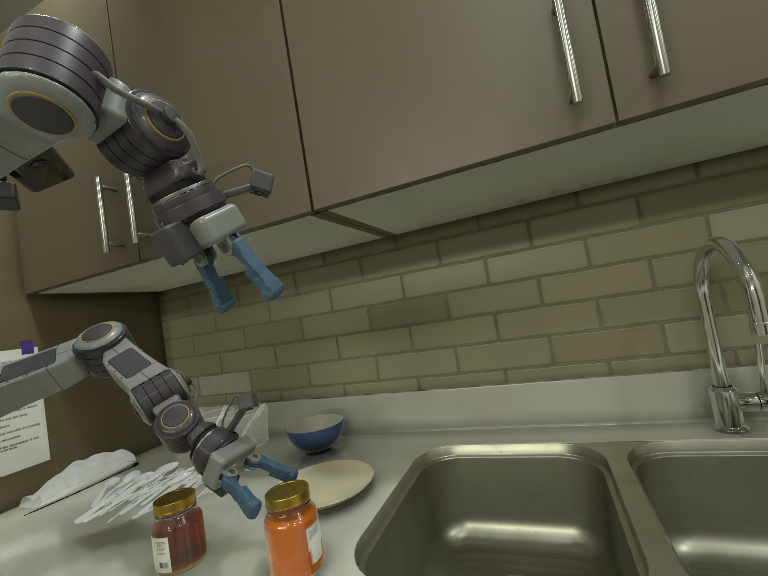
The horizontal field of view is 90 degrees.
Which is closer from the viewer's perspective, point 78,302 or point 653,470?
point 653,470

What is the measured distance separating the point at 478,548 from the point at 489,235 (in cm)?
68.4

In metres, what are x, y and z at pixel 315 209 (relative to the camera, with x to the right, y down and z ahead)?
(-0.121, -0.139, 0.674)

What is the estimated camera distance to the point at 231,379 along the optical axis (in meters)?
1.24

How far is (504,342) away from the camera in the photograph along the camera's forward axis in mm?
921

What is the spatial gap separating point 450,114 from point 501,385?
0.62 meters

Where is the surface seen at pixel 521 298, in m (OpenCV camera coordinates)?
(0.326, 0.025, 0.905)

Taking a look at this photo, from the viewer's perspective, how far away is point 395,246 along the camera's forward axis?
102.4cm

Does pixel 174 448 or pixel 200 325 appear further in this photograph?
pixel 200 325

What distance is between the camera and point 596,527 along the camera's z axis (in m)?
0.73

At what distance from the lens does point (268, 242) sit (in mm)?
865

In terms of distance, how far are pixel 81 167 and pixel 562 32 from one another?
1.04m

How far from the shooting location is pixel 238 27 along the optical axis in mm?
734

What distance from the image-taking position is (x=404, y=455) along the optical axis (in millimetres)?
851

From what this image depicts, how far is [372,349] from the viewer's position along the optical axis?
1051 millimetres

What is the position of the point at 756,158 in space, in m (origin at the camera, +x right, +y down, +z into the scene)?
(0.724, -0.252, 0.742)

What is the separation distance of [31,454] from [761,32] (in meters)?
1.60

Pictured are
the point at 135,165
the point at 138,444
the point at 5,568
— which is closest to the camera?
the point at 135,165

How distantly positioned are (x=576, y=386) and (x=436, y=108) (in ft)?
2.17

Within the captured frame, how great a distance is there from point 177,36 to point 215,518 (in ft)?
3.14

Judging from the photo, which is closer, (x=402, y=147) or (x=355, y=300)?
(x=402, y=147)

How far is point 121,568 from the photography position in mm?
590

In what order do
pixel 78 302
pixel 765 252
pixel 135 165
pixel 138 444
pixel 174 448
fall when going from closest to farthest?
pixel 135 165
pixel 174 448
pixel 765 252
pixel 78 302
pixel 138 444
